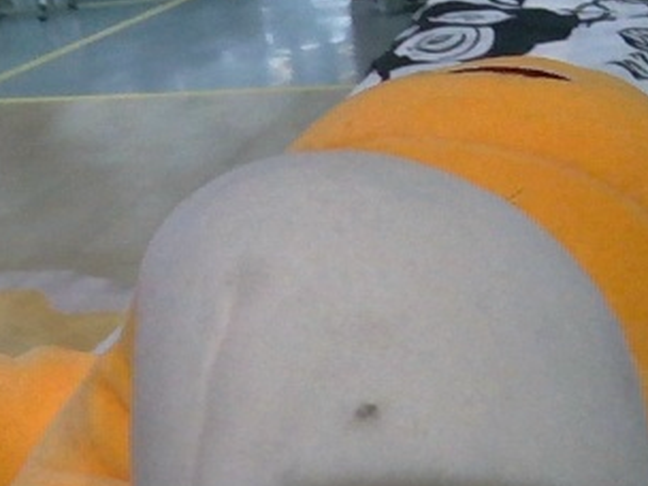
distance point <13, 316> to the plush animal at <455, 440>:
172.8 cm
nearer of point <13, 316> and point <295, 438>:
Point <295, 438>
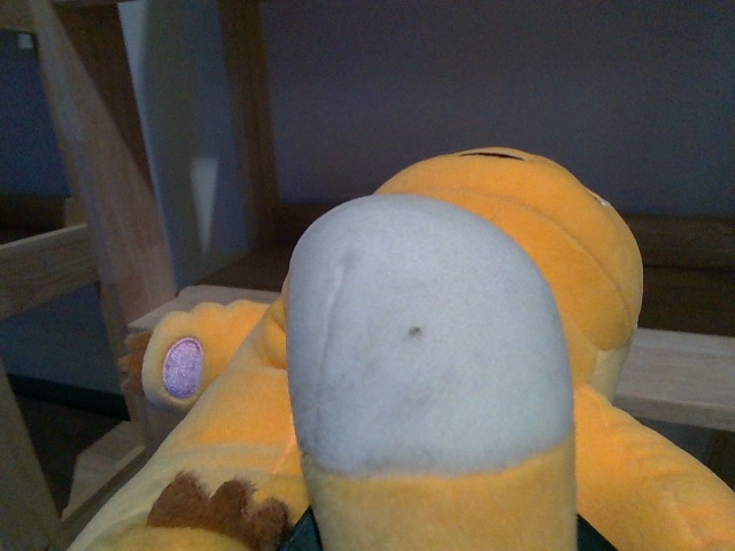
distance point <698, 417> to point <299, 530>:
31.3 cm
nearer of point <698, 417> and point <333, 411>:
Point <333, 411>
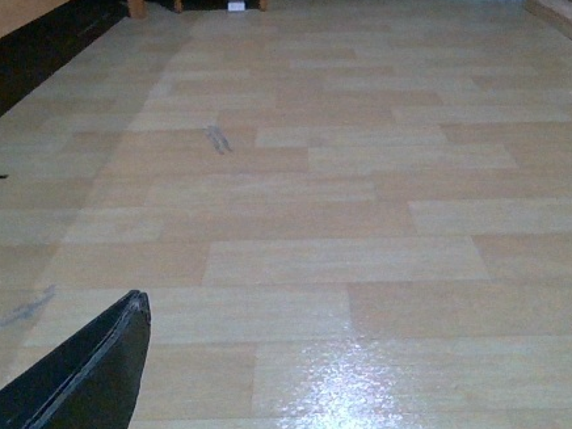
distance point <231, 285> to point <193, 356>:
15.9 cm
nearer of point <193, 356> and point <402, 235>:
Point <193, 356>
